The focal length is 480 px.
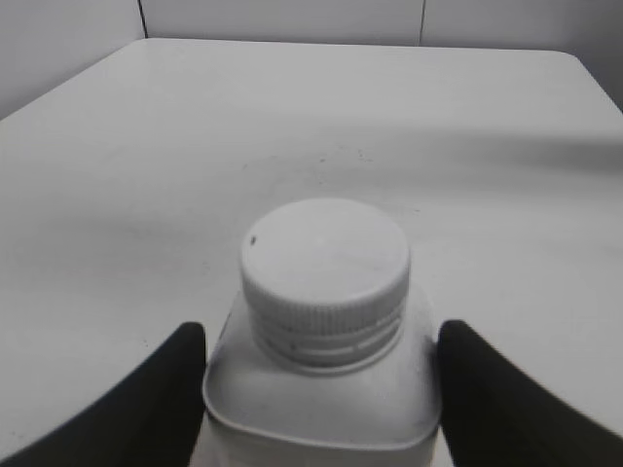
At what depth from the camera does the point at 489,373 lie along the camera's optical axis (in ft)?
0.30

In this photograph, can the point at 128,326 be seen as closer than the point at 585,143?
Yes

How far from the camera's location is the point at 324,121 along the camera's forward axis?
0.44m

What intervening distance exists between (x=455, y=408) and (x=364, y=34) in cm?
62.4

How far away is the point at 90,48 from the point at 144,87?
153mm

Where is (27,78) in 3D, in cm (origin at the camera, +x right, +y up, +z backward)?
(-30.6, 15.0, -52.1)

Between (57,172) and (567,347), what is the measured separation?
35.6 centimetres

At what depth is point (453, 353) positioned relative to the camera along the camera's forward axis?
0.11m

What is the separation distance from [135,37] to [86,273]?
53.0 centimetres

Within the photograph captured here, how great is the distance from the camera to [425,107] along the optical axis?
1.520 feet

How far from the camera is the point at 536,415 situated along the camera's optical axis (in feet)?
0.26

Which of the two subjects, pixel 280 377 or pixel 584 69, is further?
pixel 584 69

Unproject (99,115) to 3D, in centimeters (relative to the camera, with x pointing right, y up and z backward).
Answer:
(-20.1, 9.7, -45.8)

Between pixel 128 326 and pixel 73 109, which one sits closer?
pixel 128 326

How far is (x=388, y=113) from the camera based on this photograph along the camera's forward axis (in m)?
0.45

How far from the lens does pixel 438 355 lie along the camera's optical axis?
11.6 cm

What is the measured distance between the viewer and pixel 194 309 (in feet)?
0.82

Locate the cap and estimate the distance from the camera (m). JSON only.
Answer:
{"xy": [326, 266], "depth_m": 0.096}
